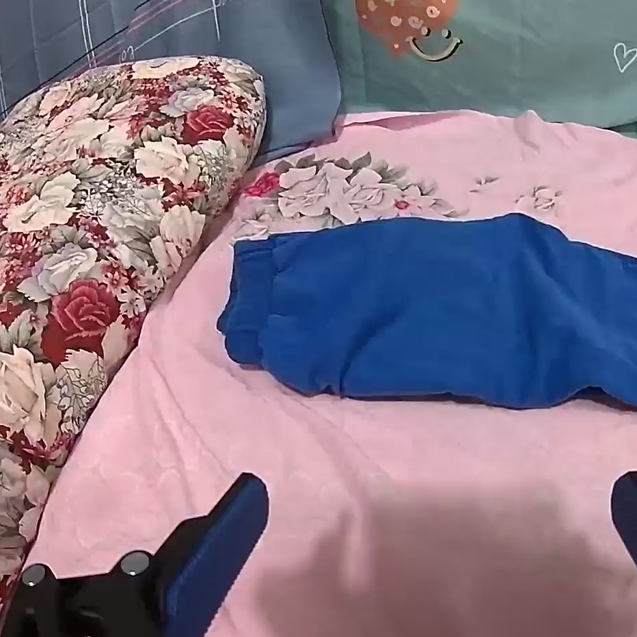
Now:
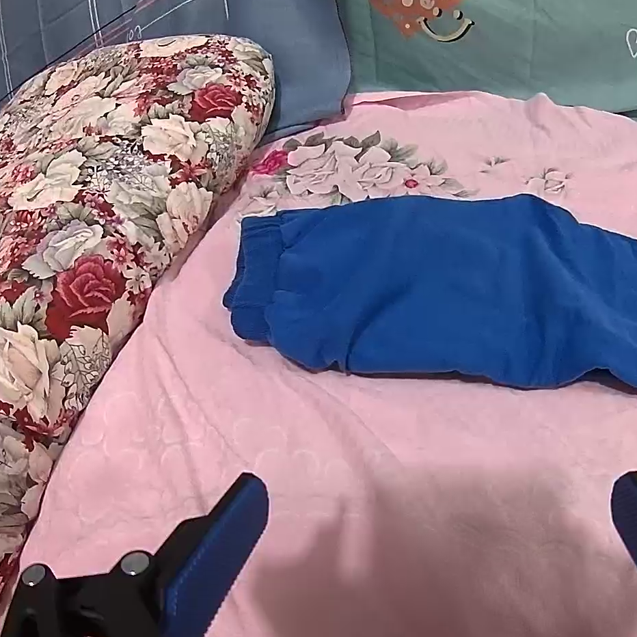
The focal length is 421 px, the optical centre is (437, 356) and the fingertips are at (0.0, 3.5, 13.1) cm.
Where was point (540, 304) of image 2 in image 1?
[533, 323]
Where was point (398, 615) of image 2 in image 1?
[398, 631]
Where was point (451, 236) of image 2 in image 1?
[443, 257]
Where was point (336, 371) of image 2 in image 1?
[330, 394]
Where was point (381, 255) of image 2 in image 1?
[374, 278]
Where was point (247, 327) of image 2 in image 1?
[241, 351]
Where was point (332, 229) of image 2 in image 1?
[324, 252]
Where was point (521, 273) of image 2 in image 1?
[513, 293]
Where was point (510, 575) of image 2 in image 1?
[506, 590]
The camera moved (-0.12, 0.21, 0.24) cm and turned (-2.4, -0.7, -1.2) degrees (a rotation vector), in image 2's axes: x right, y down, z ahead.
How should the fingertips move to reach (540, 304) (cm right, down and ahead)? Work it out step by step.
In image 1: (533, 323)
Lens distortion: small
Without the rotation = (533, 323) rotated by (2.4, 0.7, 1.2) degrees = (540, 307)
Parallax in y = 307 − 304 = 3 px, too small to triangulate
Depth by eye ≈ 28.3 cm
Right of the camera ≈ 7.1 cm
Down from the camera ≈ -3.6 cm
From the fingertips = (right, down, depth) − fingertips = (7.1, -3.6, 28.3) − (0.0, 3.5, 13.1) = (7.1, -7.1, 15.2) cm
Between the fingers? no
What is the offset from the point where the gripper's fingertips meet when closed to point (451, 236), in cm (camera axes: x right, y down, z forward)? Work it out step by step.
In image 1: (443, 257)
Lens distortion: small
Without the rotation = (443, 257) rotated by (2.4, 0.7, 1.2) degrees = (451, 238)
Parallax in y = 238 − 236 = 2 px, too small to triangulate
Depth by eye ≈ 32.8 cm
Right of the camera ≈ 1.1 cm
Down from the camera ≈ -9.6 cm
From the fingertips = (right, down, depth) − fingertips = (1.1, -9.6, 32.8) − (0.0, 3.5, 13.1) = (1.1, -13.1, 19.7) cm
Between the fingers? no
